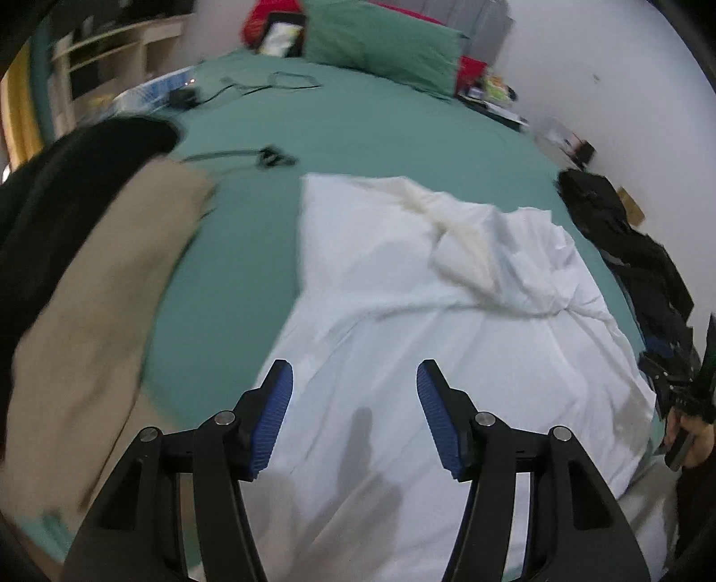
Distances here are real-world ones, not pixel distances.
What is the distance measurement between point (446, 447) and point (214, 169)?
13.15 inches

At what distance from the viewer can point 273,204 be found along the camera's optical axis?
0.256 meters

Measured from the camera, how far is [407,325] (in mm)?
210

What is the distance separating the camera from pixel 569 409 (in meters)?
0.203

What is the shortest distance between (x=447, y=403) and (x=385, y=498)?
10.5cm

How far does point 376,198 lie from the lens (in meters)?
0.280

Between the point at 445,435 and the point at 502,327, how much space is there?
0.661 feet

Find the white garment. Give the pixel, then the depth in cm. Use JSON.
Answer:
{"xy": [402, 336], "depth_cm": 20.4}

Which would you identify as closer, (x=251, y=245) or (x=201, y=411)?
(x=201, y=411)

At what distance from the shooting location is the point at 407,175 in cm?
35.8

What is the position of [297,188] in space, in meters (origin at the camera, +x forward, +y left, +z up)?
(0.279, 0.060, 0.111)

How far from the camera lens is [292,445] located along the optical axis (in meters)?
0.143

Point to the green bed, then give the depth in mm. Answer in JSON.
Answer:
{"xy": [380, 134], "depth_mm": 428}

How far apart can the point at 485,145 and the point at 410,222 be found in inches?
21.81

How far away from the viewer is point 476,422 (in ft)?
0.231

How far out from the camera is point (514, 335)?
23.9 centimetres

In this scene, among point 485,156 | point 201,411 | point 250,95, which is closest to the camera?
point 201,411

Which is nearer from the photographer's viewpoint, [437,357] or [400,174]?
[437,357]

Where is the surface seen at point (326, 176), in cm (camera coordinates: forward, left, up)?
(30.4, 3.2, 13.6)
